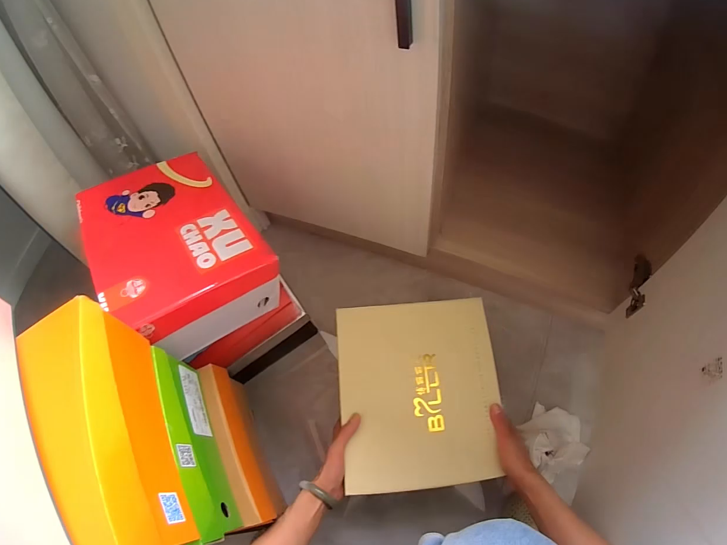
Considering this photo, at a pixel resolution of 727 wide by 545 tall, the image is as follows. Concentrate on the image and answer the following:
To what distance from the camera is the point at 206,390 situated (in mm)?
426

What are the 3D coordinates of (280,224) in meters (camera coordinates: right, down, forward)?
(-0.196, -0.114, 0.840)

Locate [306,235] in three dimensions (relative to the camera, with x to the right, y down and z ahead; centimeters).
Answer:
(-13.0, -8.4, 81.3)

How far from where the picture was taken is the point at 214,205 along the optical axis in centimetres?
47.9

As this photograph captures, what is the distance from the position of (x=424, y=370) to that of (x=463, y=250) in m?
0.251

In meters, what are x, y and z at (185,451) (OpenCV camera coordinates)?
(-0.183, 0.181, 0.303)

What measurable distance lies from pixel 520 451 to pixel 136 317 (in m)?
0.529

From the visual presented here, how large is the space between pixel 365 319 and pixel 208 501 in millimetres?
360

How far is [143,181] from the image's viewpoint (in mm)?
481

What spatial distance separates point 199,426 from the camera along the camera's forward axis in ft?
1.199

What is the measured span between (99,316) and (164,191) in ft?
0.946

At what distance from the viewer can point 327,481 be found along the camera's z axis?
438mm

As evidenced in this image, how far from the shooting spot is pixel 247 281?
16.50 inches

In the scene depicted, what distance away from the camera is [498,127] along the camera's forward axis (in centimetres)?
65.0

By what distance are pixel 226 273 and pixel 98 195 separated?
0.277 meters

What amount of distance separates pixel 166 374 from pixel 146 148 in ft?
1.816

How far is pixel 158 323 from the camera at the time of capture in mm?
359

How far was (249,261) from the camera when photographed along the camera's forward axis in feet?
1.396
